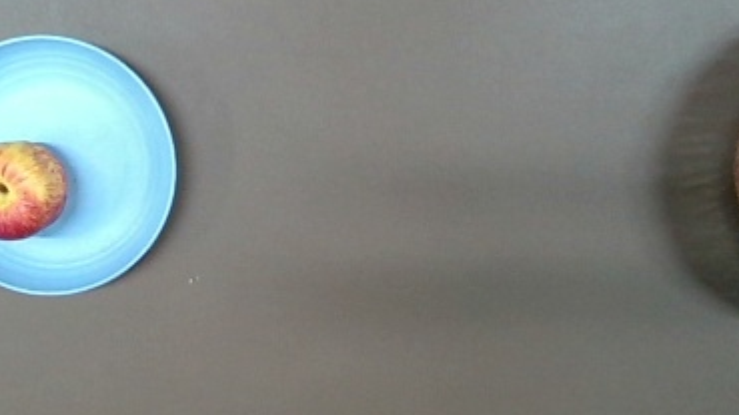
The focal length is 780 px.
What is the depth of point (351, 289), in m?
0.627
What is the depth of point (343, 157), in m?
0.613
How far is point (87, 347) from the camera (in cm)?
63.3
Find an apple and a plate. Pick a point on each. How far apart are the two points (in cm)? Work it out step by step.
Apple: pixel (15, 193), depth ≈ 54.9 cm
Plate: pixel (115, 145), depth ≈ 60.7 cm
Offset across the image ≈ 7.1 cm
Depth offset = 60.7 - 54.9 = 5.8 cm
Straight-line distance = √(offset across the image² + depth offset²) = √(7.1² + 5.8²) = 9.2 cm
